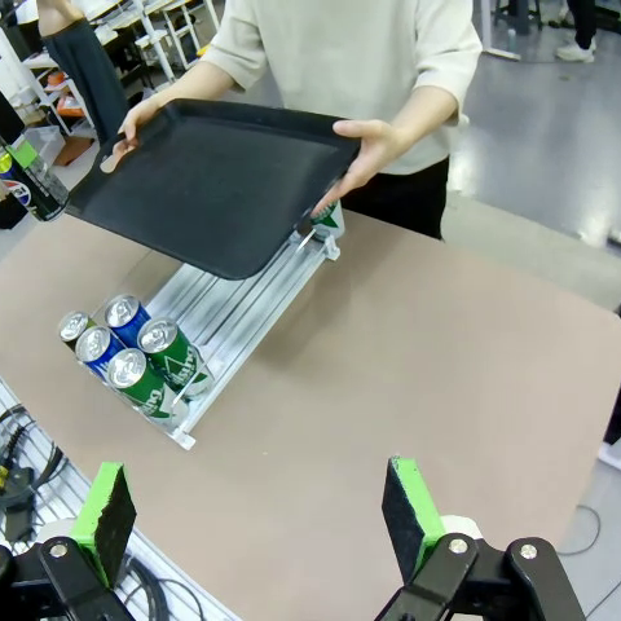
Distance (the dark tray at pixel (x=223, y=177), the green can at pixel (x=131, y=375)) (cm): 28.7
